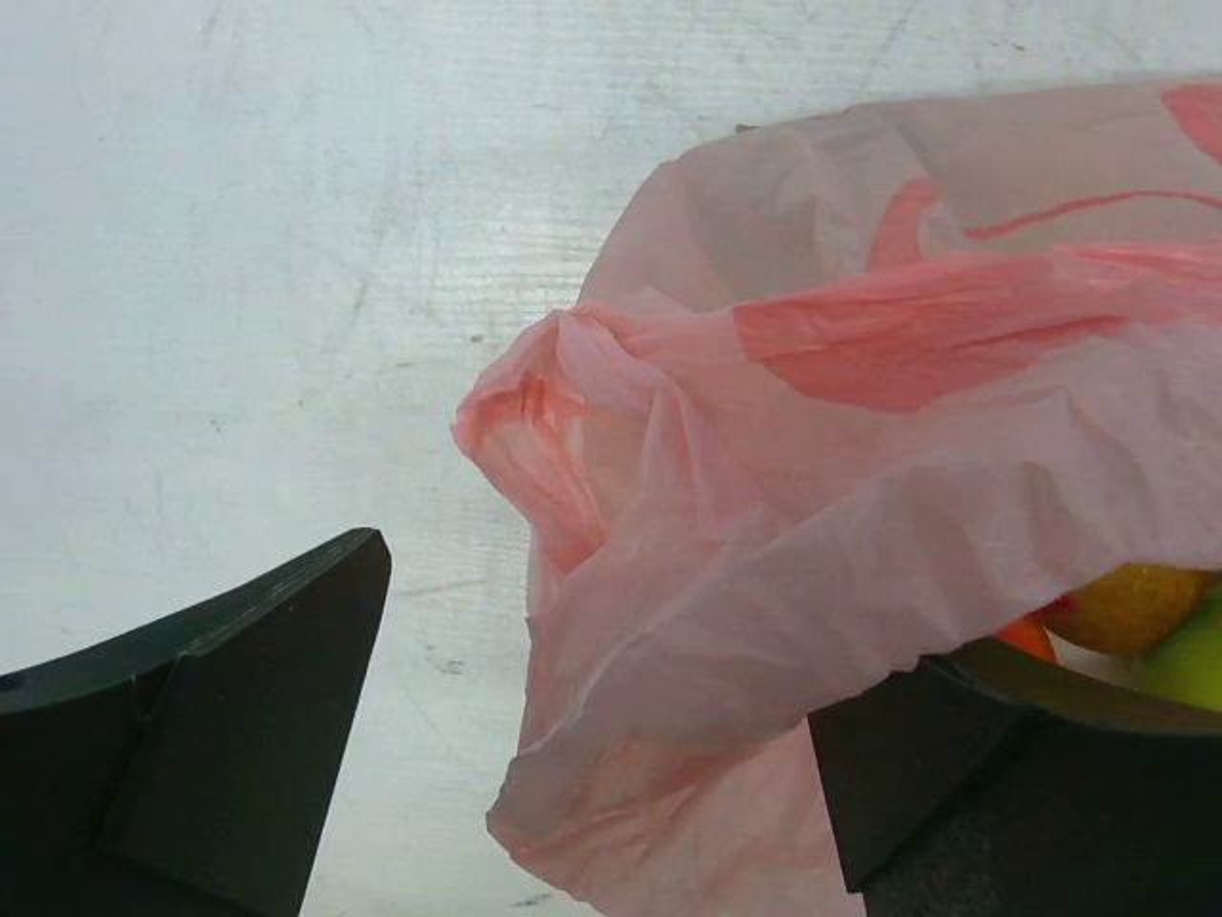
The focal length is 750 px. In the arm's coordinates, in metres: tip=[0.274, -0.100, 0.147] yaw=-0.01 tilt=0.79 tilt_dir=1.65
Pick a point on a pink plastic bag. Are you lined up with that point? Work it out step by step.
Pink plastic bag: at (842, 333)
Spot straight below the gripper: (632, 477)
Gap right in the picture ≈ 0.067 m
Gap up in the picture ≈ 0.051 m
Picture right, in the arm's axes = (cos(yaw), sin(yaw)) = (cos(-0.01), sin(-0.01)) = (1.000, -0.010)
Picture up, in the arm's axes = (-sin(yaw), cos(yaw)) = (0.010, 1.000)
Move = gap right × picture right + gap up × picture up = 0.067 × (1.000, -0.010) + 0.051 × (0.010, 1.000) = (0.068, 0.050) m
Target = tip + move = (0.274, -0.100) + (0.068, 0.050) = (0.342, -0.050) m
Distance to move = √(0.068² + 0.050²) = 0.084 m
Lined up (within 0.02 m)? 0.084 ≥ 0.02, so no
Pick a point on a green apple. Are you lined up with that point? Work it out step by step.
Green apple: at (1177, 669)
Spot straight below the gripper: (632, 477)
Gap right in the picture ≈ 0.171 m
Gap up in the picture ≈ -0.050 m
Picture right, in the arm's axes = (cos(yaw), sin(yaw)) = (cos(-0.01), sin(-0.01)) = (1.000, -0.010)
Picture up, in the arm's axes = (-sin(yaw), cos(yaw)) = (0.010, 1.000)
Move = gap right × picture right + gap up × picture up = 0.171 × (1.000, -0.010) + (-0.050) × (0.010, 1.000) = (0.171, -0.052) m
Target = tip + move = (0.274, -0.100) + (0.171, -0.052) = (0.445, -0.152) m
Distance to move = √(0.171² + (-0.052)²) = 0.179 m
Lined up (within 0.02 m)? 0.179 ≥ 0.02, so no
